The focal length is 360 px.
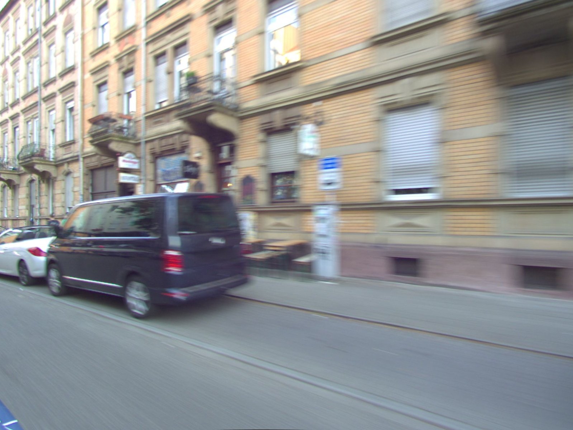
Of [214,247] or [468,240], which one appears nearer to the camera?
[214,247]

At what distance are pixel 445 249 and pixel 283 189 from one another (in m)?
4.58

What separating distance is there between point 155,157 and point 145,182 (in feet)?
3.36

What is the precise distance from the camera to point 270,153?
1013 centimetres

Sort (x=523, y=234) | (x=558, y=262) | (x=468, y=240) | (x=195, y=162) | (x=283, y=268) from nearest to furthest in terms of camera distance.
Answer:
1. (x=558, y=262)
2. (x=523, y=234)
3. (x=468, y=240)
4. (x=283, y=268)
5. (x=195, y=162)

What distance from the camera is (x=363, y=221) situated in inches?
328

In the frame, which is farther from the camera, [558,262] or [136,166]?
[136,166]

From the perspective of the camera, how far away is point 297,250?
358 inches

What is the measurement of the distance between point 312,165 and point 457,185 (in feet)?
10.6

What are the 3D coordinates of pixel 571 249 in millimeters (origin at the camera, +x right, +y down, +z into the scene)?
(4643, 553, 6147)

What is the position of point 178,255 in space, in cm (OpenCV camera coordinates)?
(-157, 57, 507)

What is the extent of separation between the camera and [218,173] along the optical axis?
11598 millimetres

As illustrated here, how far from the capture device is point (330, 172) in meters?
8.20

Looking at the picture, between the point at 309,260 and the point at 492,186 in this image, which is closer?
the point at 492,186

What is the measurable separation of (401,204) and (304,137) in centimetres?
263

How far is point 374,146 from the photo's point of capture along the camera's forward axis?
815 centimetres

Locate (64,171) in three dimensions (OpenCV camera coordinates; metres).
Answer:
(-11.41, -2.15, 17.71)

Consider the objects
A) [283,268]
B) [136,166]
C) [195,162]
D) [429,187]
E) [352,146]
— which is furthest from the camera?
[136,166]

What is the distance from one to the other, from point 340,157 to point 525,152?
3.39m

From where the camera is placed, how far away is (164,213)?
5050 millimetres

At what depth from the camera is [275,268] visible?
9426 millimetres

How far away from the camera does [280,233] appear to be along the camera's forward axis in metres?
9.61

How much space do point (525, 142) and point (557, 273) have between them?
7.47ft
